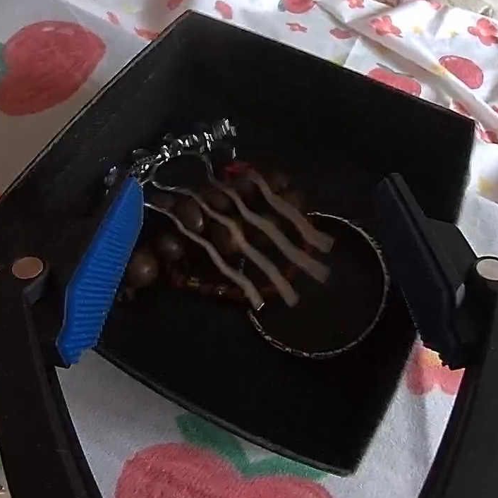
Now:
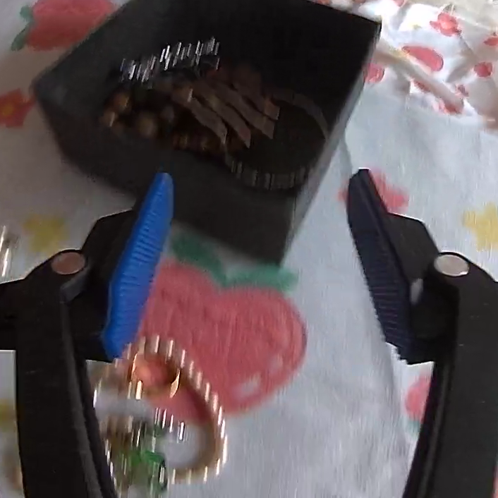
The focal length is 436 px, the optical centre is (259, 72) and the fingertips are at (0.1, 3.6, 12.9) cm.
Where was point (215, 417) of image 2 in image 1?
out of view
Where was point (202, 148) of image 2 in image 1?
[218, 293]
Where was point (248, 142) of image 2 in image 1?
[288, 295]
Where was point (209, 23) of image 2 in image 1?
[227, 85]
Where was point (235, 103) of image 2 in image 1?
[266, 230]
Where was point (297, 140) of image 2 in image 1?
[349, 278]
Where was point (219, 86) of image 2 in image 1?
[244, 208]
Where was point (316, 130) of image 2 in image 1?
[375, 264]
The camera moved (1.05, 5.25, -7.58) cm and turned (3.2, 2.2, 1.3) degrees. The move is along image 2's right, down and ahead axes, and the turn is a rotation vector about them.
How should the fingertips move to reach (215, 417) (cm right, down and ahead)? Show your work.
Match in image 1: out of view, so can't triangulate
Depth by eye ≈ 12.7 cm
Right of the camera ≈ -1.7 cm
Down from the camera ≈ 13.1 cm
From the fingertips = (right, down, depth) - fingertips = (-1.7, 13.1, 12.7) - (0.1, 3.6, 12.9) = (-1.8, 9.5, -0.2) cm
If I closed now, would that point be between the fingertips? no
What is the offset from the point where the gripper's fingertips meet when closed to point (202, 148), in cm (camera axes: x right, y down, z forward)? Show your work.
Match in image 1: (218, 293)
Lens distortion: too large to triangulate
Depth by eye ≈ 21.1 cm
Right of the camera = (x - centre x) · depth / focal length = (202 - 259) · 21.1 / 436 = -2.8 cm
Down from the camera = (y - centre y) · depth / focal length = (148 - 72) · 21.1 / 436 = 3.7 cm
From the fingertips = (right, down, depth) - fingertips = (-2.8, 3.7, 21.1) - (0.1, 3.6, 12.9) = (-2.9, 0.1, 8.2) cm
If I closed now, would that point be between the fingertips? no
